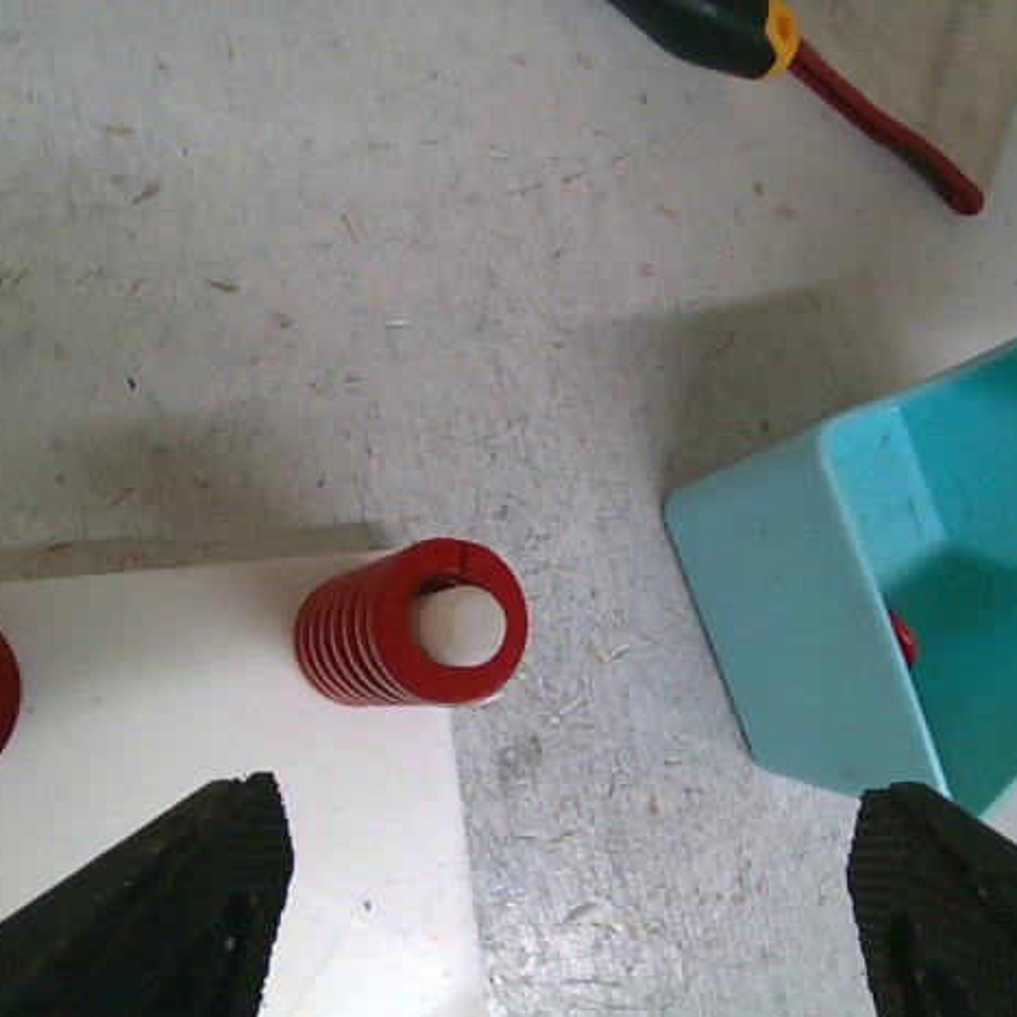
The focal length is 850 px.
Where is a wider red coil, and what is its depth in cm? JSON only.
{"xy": [358, 652], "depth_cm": 15.0}
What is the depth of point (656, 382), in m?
0.269
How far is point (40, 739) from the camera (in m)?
0.156
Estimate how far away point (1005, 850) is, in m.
0.075
